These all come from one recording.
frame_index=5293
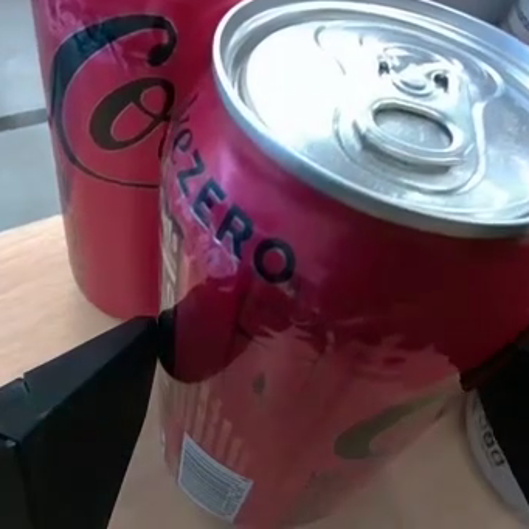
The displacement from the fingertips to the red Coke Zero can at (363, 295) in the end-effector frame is 0.2 centimeters right, 2.8 centimeters up and 3.8 centimeters back.
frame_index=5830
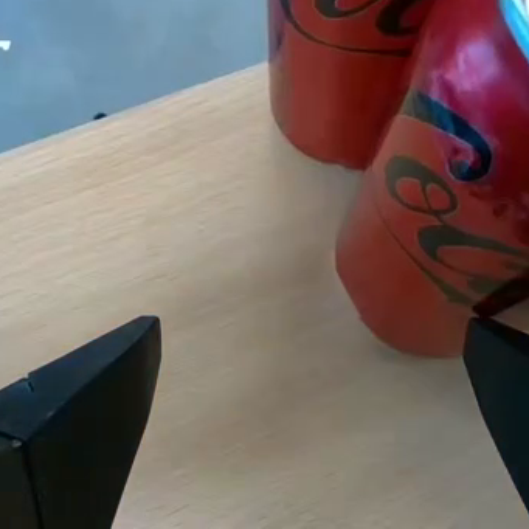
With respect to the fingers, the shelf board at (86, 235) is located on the left.
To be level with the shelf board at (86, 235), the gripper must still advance 8.0 centimeters.
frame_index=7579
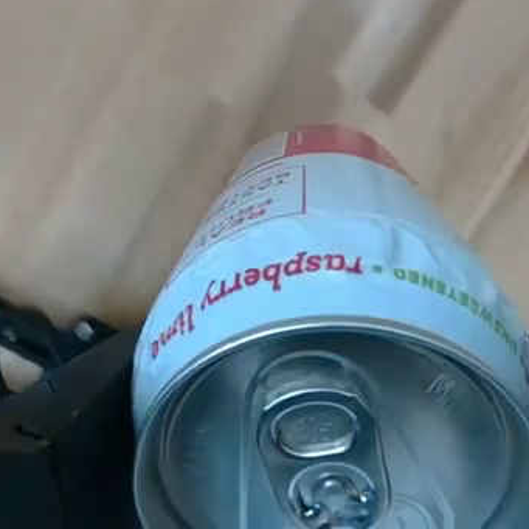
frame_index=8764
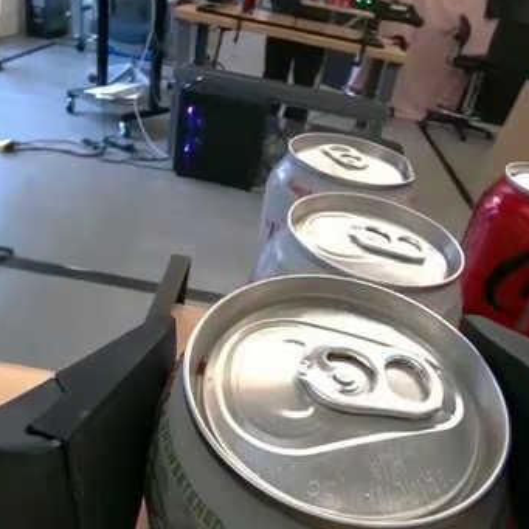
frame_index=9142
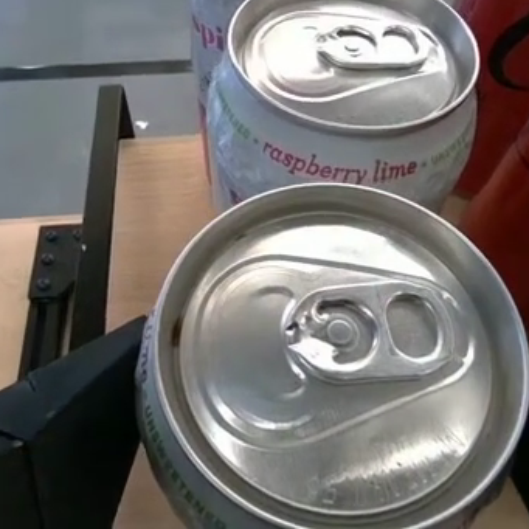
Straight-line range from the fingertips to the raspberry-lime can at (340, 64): 6.1 centimeters.
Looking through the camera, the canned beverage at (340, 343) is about 7.7 centimeters away.
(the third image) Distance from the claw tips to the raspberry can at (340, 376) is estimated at 3.8 centimeters.
